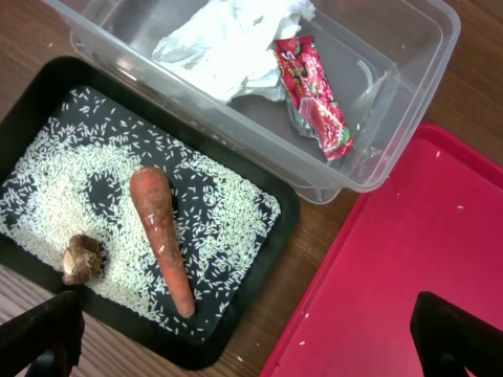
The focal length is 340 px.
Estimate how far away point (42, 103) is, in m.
0.319
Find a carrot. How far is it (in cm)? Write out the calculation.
Pixel: (150, 189)
Edges: (145, 169), (175, 306)
Size in pixels = sqrt((175 - 145)^2 + (306 - 169)^2) = 140 px
Physical size: about 13.2 cm
Depth = focal length * physical size / size in pixels = 340 * 13.2 / 140 = 32.1 cm
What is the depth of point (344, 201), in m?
0.367
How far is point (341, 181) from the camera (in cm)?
26.0
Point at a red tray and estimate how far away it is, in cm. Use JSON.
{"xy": [455, 234], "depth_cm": 37.5}
